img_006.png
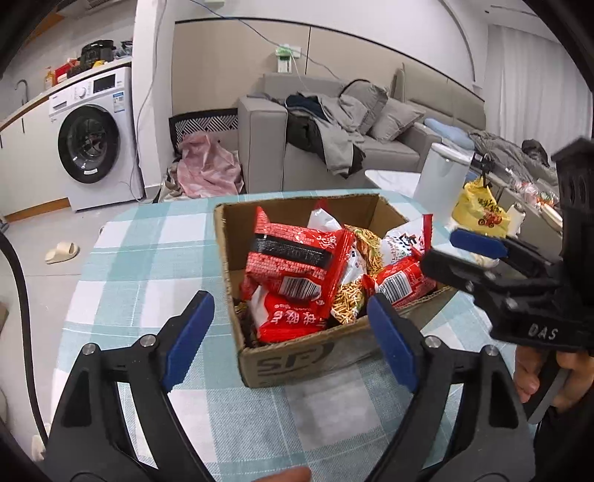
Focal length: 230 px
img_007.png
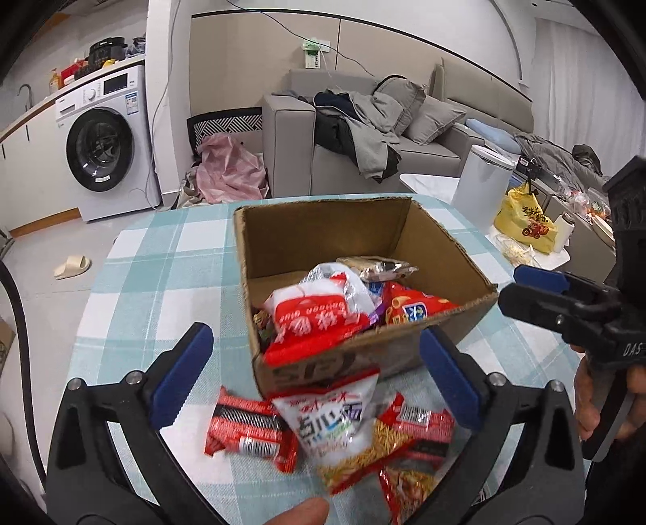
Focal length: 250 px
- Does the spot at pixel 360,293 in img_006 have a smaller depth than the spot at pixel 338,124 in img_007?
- yes
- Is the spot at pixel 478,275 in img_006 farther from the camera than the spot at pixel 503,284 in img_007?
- no
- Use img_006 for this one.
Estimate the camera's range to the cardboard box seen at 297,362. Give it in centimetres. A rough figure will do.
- 14 cm
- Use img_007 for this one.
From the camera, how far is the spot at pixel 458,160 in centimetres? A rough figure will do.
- 132 cm
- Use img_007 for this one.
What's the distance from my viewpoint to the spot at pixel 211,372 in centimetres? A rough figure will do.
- 20 cm
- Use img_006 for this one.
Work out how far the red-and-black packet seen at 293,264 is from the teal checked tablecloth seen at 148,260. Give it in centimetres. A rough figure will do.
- 25 cm
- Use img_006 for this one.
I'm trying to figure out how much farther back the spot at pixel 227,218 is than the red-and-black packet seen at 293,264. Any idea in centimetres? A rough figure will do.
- 9 cm
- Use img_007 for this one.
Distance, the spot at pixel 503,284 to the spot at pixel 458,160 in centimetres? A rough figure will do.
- 133 cm
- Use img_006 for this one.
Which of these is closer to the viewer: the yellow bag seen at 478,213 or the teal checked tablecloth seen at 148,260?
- the teal checked tablecloth
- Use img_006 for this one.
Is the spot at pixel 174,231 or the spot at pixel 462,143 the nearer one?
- the spot at pixel 174,231
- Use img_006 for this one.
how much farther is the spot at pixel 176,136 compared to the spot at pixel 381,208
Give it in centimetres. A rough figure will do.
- 120 cm
